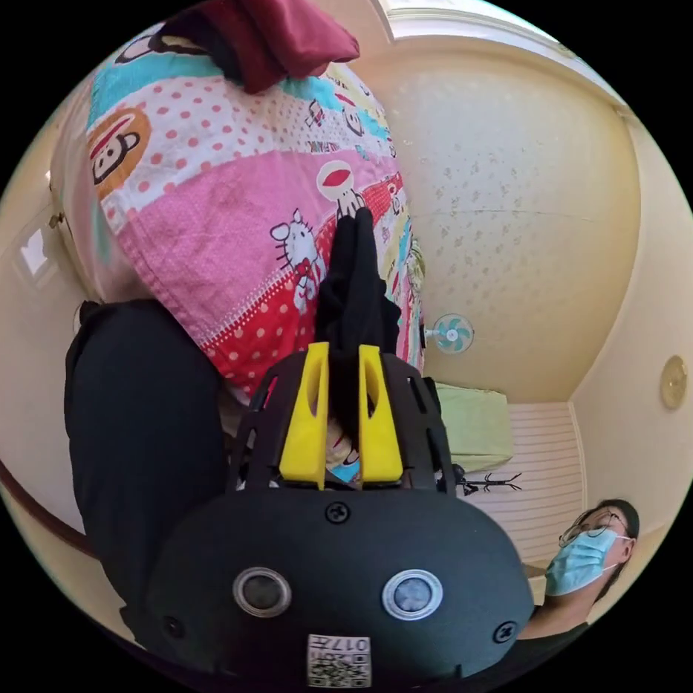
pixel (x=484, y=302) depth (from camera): 1683 mm.
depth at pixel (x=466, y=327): 1650 mm.
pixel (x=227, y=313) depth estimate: 164 mm.
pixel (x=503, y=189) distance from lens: 1016 mm.
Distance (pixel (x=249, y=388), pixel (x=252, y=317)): 80 mm.
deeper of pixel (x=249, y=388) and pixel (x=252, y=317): Pixel (x=249, y=388).
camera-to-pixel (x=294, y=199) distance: 213 mm.
